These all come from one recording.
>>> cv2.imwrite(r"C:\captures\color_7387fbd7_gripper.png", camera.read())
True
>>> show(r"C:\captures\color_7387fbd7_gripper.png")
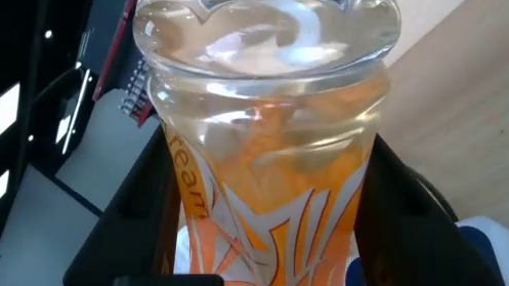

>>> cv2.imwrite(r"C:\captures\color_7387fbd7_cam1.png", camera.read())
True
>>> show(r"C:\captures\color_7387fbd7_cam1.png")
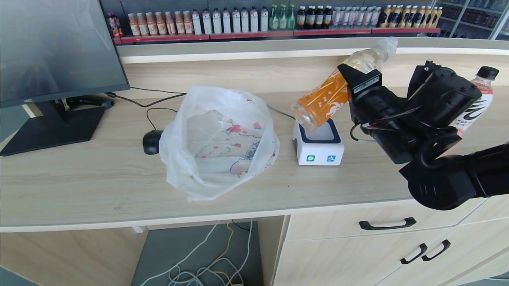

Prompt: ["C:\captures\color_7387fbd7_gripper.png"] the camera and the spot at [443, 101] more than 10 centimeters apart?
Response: yes

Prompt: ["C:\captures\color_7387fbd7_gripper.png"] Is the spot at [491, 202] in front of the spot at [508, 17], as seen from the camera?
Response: yes

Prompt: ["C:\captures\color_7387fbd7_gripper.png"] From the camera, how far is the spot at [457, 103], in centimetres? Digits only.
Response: 31.8

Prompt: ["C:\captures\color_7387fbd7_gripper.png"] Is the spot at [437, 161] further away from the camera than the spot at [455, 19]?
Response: no

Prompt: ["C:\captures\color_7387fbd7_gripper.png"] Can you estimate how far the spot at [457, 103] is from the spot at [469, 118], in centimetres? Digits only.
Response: 2.6

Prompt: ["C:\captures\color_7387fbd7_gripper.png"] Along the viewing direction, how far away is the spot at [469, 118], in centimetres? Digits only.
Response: 29.7

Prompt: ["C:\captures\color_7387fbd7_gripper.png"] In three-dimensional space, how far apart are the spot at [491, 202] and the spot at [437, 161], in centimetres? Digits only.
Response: 6.7

